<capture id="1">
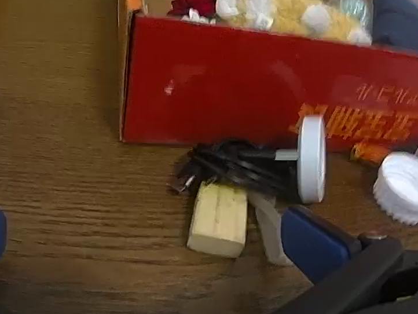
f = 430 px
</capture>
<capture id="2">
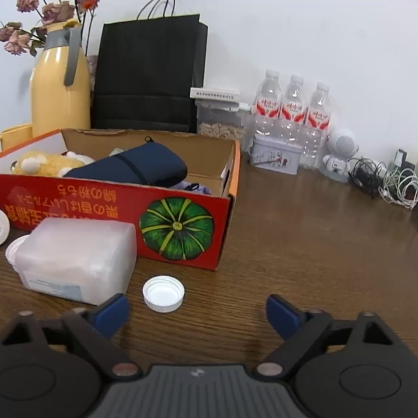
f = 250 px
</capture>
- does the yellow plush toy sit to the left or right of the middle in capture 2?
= left
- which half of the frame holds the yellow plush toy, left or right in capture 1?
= right
